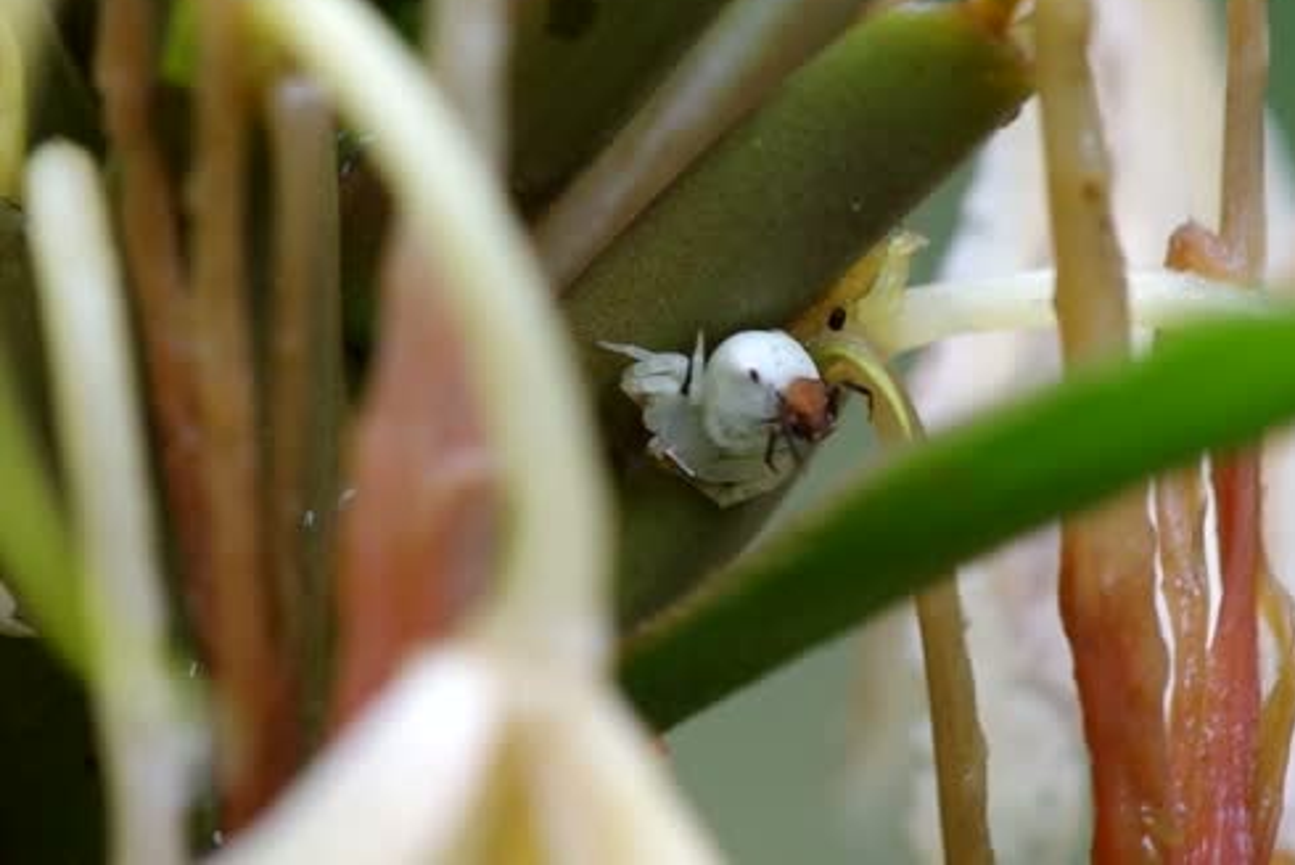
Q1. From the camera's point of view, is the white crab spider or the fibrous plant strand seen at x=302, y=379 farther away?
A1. white crab spider

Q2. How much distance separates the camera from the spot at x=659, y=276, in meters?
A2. 0.144

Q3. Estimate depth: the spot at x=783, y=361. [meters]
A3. 0.145

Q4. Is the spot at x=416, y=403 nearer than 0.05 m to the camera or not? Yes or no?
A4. No

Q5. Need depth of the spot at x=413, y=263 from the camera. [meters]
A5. 0.105

